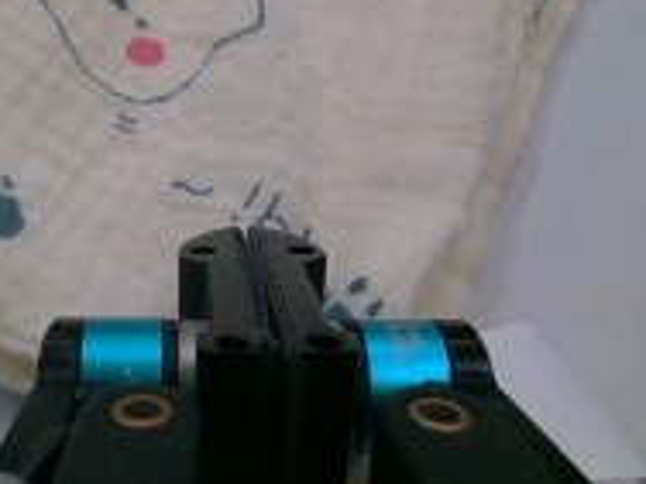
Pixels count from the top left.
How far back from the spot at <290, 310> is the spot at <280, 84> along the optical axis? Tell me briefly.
It's 7.3 cm farther away.
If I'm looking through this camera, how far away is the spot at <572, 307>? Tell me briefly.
I'd say 14.0 cm.
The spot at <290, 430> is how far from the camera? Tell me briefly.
Roughly 7.9 cm.
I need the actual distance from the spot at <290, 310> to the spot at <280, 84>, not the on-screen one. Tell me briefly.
Roughly 8.4 cm.
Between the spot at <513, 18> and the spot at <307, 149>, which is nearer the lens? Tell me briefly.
Closer: the spot at <307, 149>
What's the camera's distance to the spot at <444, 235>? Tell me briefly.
It's about 13.6 cm away.
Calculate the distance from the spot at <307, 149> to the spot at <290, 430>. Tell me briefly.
That's roughly 8.0 cm.
